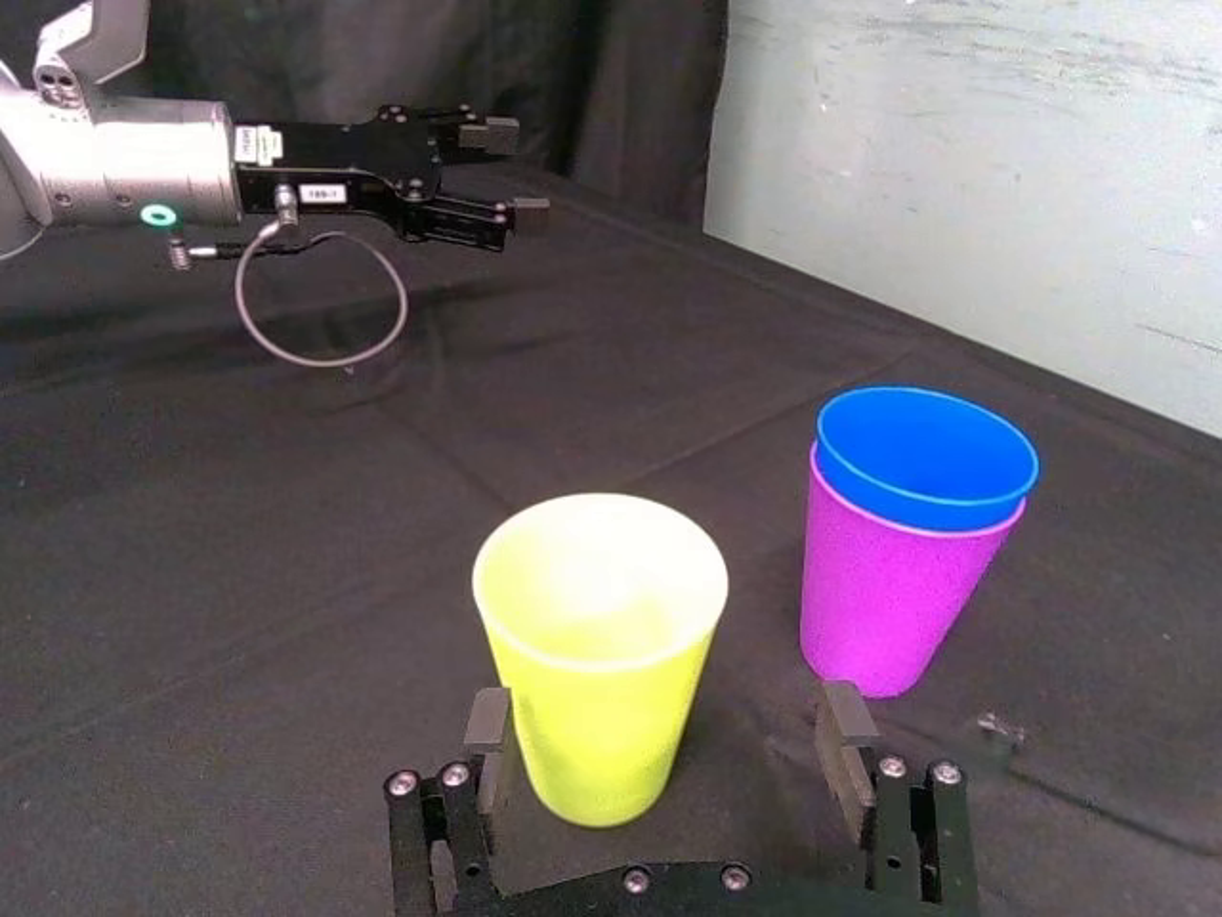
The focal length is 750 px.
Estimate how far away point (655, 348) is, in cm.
48.1
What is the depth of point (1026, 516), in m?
0.347
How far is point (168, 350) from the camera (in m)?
0.463
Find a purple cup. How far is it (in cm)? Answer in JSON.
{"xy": [888, 587], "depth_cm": 22.1}
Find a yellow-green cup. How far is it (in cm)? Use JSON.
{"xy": [600, 587], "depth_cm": 22.5}
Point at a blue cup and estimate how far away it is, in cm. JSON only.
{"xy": [919, 457], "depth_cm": 26.0}
